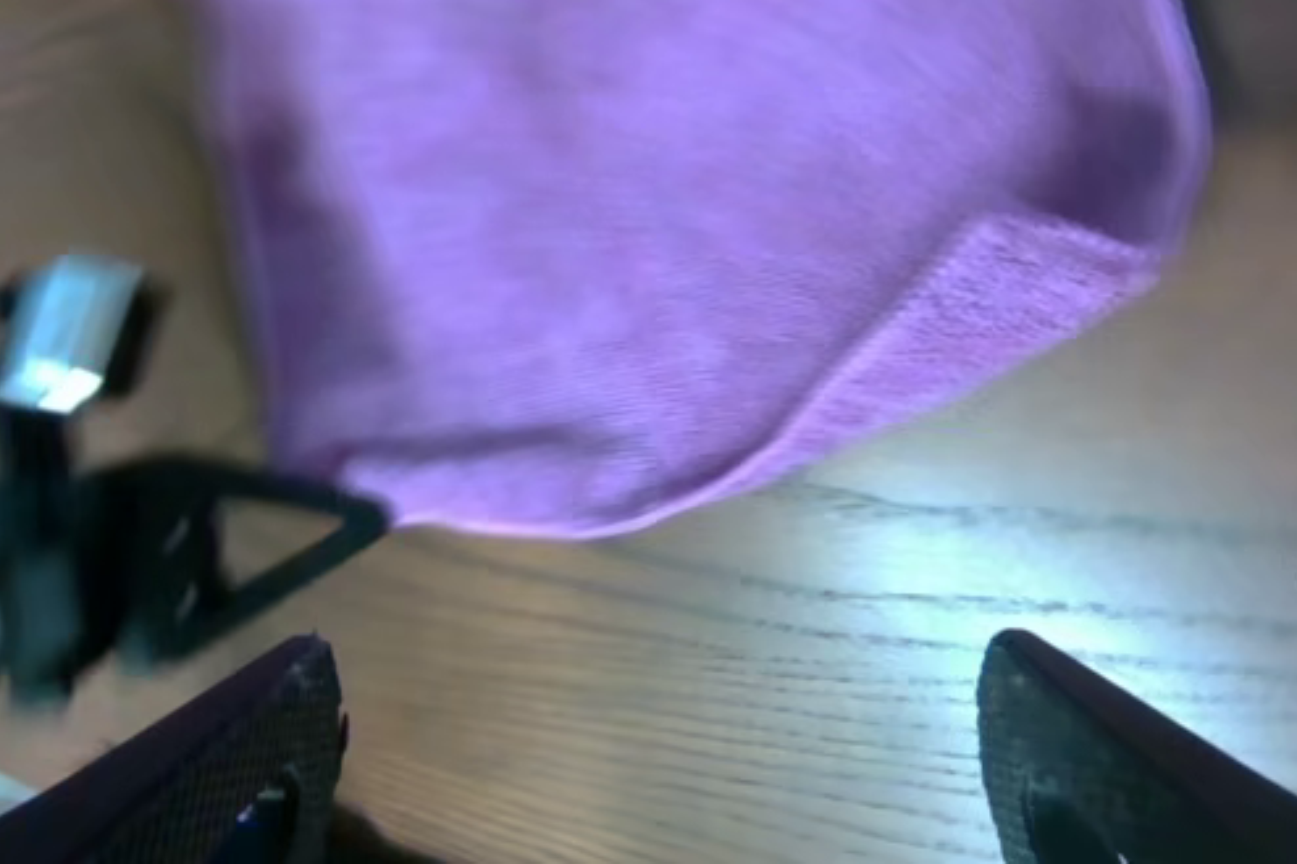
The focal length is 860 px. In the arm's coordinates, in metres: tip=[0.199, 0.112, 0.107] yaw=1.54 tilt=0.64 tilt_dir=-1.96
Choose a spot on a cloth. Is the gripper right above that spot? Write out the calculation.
Cloth: pixel (694, 179)
Where the gripper would land: (959, 452)
Offset right in the image ≈ -0.070 m
Offset up in the image ≈ 0.060 m
Image right, in the arm's axes = (cos(yaw), sin(yaw)) = (cos(1.54), sin(1.54)) = (0.031, 1.000)
Image up, in the arm's axes = (-sin(yaw), cos(yaw)) = (-1.000, 0.031)
Move = offset right * image right + offset up * image up = -0.070 * (0.031, 1.000) + 0.060 * (-1.000, 0.031) = (-0.062, -0.068) m
Goal = tip + move = (0.199, 0.112) + (-0.062, -0.068) = (0.137, 0.044) m
Length of the move = sqrt((-0.062)^2 + (-0.068)^2) = 0.092 m
Lined up (within 0.02 m)? 0.092 >= 0.02, so no
